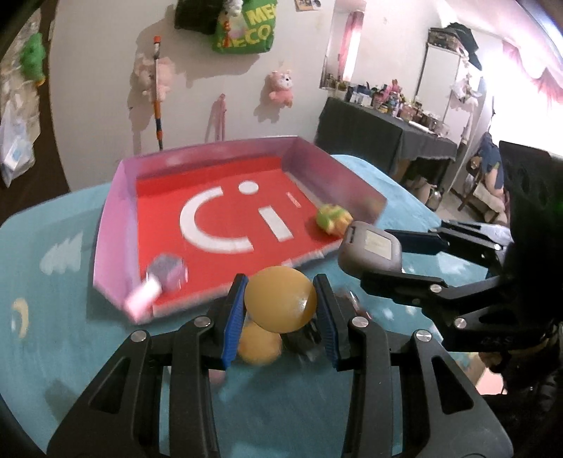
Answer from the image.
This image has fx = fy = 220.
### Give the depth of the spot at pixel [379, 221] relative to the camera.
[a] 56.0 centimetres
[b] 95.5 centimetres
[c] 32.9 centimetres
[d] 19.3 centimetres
[c] 32.9 centimetres

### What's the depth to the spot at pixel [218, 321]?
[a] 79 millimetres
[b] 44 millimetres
[a] 79 millimetres

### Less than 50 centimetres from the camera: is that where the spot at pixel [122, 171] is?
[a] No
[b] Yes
[b] Yes

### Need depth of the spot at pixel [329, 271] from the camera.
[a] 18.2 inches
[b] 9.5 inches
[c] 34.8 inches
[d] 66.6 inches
[b] 9.5 inches

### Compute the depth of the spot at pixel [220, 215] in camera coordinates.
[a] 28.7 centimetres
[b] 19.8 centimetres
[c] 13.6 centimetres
[a] 28.7 centimetres

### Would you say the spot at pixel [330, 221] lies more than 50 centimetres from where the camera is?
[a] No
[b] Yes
[a] No

